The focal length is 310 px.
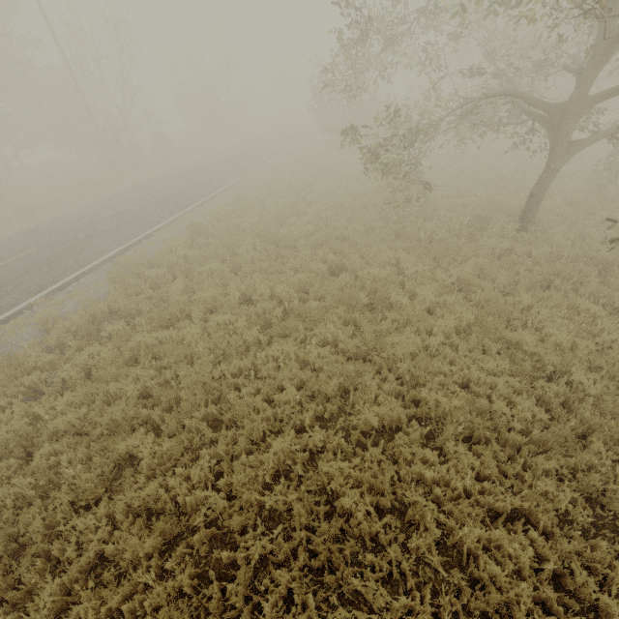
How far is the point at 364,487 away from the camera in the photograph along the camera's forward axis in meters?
4.57

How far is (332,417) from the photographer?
19.3ft

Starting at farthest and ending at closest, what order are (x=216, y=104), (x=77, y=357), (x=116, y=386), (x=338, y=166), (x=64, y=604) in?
(x=216, y=104) > (x=338, y=166) > (x=77, y=357) > (x=116, y=386) > (x=64, y=604)

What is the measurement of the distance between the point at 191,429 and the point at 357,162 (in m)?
19.9

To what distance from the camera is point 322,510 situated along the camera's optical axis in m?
4.48

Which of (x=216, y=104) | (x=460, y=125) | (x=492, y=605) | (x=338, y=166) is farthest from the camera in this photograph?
(x=216, y=104)

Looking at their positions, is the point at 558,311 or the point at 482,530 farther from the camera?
the point at 558,311

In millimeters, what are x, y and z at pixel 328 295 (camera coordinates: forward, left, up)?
(8383, -511, 380)

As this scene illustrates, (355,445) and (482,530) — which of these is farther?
(355,445)

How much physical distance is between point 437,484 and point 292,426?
2.53 m

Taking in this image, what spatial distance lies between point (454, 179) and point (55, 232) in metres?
18.7

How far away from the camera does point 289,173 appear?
62.3 feet

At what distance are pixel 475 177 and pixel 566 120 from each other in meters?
7.59

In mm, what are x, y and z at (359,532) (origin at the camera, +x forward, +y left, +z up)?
(4273, -688, -3078)

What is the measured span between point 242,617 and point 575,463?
5.12 m

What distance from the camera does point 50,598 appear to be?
147 inches

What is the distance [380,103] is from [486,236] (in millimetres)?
17130

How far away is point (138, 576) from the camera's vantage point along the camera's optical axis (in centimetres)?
401

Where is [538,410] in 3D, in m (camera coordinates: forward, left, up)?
(5.42, -4.00, -1.77)

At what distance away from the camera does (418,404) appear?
596 cm

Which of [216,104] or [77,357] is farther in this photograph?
[216,104]

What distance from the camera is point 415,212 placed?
12.5 metres
